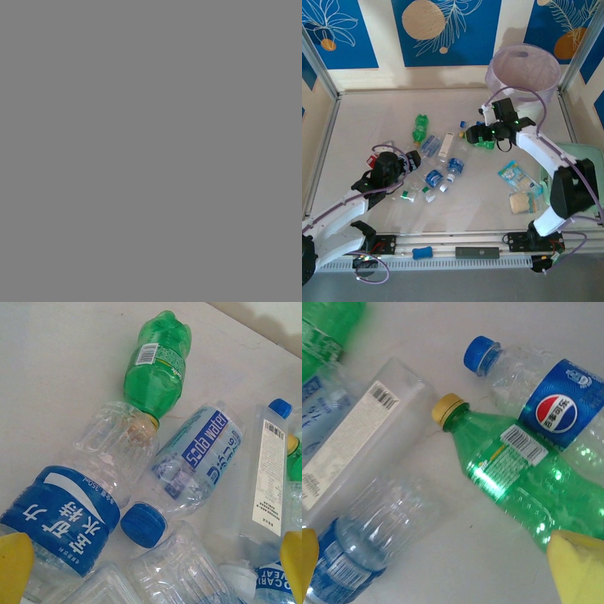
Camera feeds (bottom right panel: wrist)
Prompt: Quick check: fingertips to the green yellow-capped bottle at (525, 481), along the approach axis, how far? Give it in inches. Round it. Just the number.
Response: 3

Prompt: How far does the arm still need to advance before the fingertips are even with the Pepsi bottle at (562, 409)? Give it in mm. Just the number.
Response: 94

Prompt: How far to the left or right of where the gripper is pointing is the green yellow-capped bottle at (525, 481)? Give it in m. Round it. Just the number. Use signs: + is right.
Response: 0.06

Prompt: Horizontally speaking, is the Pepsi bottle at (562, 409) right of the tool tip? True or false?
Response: true

